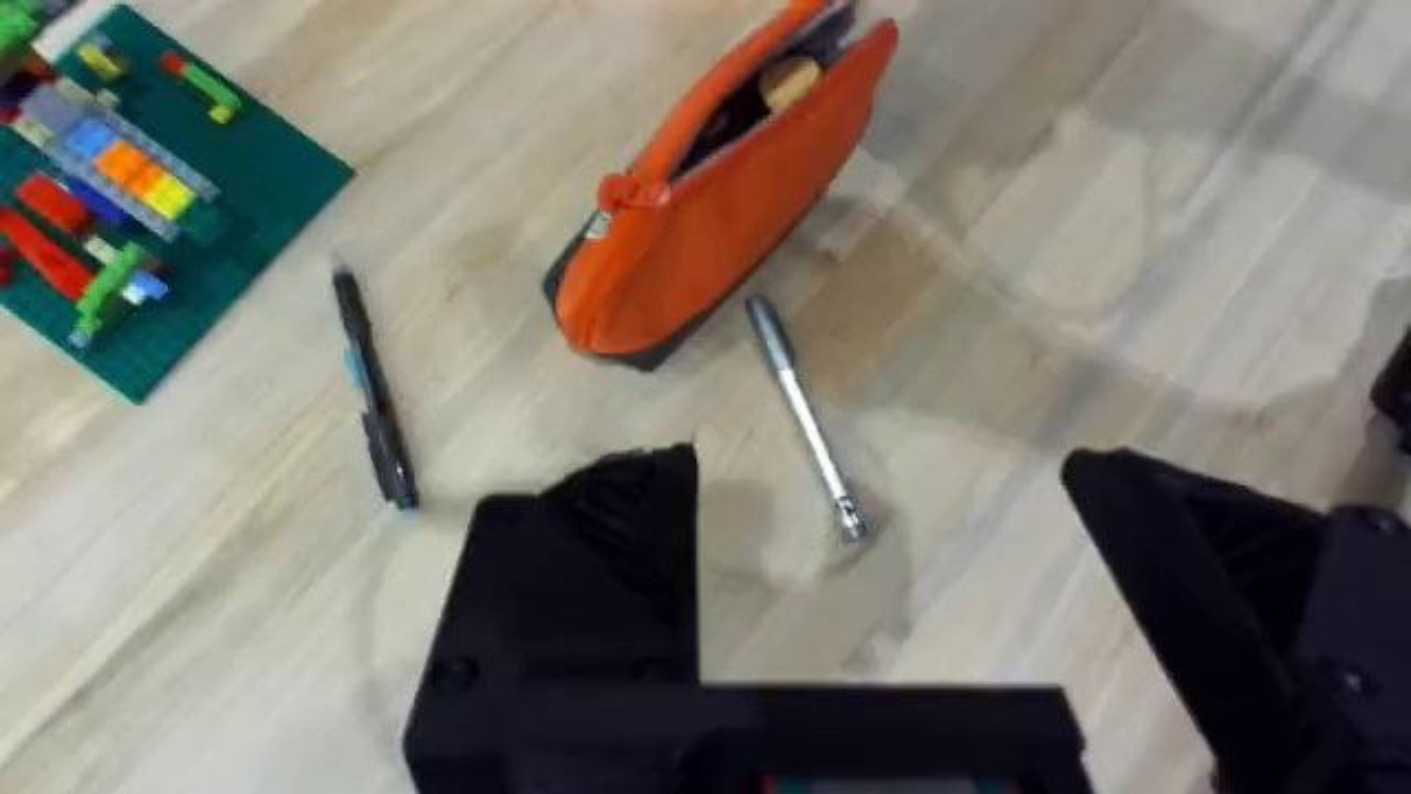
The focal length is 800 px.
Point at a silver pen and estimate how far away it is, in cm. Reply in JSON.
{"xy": [805, 420], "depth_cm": 42.9}
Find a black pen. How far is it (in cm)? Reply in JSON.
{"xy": [378, 387], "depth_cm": 41.1}
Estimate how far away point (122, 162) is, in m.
0.349
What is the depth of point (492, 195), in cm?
44.0
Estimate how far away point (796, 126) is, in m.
0.372
